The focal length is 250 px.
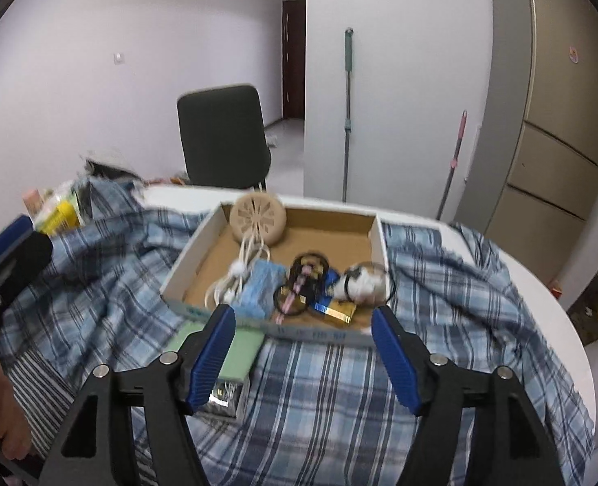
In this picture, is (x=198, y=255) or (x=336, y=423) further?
(x=198, y=255)

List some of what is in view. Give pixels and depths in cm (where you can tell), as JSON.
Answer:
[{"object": "white round tabletop", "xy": [546, 297]}, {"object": "gold-coloured bar", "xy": [339, 314], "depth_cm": 25.3}]

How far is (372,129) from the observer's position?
118.1 centimetres

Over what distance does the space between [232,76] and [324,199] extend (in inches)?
81.18

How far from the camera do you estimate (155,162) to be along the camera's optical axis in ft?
5.861

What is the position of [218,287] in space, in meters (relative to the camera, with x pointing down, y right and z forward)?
(0.052, -0.094, 0.279)

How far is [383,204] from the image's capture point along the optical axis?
1.433m

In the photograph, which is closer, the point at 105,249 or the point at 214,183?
the point at 105,249

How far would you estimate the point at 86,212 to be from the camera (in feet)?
1.000

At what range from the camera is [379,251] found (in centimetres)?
30.5

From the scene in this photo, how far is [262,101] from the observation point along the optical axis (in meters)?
3.144

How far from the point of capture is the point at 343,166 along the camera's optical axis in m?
1.373

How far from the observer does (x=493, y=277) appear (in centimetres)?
25.7

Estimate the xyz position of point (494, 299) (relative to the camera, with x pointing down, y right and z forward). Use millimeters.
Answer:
(68, 236, 229)

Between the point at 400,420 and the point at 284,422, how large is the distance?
4.24 inches

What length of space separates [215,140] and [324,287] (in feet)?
3.106

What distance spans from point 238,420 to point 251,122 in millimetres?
1070

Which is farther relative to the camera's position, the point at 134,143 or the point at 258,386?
the point at 134,143
